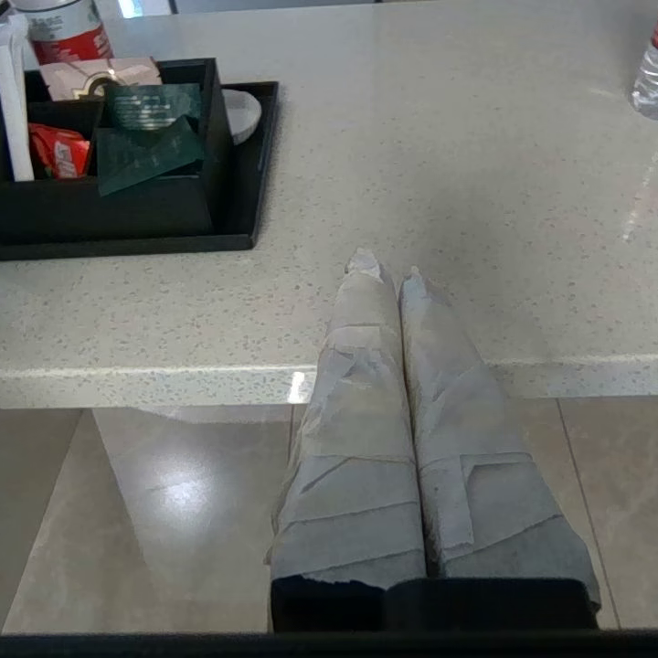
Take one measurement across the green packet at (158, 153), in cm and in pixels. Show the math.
Physical span ≈ 6.8 cm
Edge pixels: (97, 162), (202, 148)
Apparent span = √((202 - 97)² + (162 - 148)²) = 106 px
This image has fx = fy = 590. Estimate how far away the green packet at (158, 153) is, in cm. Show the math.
Distance from the camera = focal length × physical span / apparent span = 590 × 6.8 / 106 = 37.8 cm
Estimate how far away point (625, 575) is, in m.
1.01
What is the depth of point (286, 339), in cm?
33.9
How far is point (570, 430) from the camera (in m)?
1.21
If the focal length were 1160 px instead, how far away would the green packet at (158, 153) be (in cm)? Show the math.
Distance from the camera = focal length × physical span / apparent span = 1160 × 6.8 / 106 = 74.4 cm
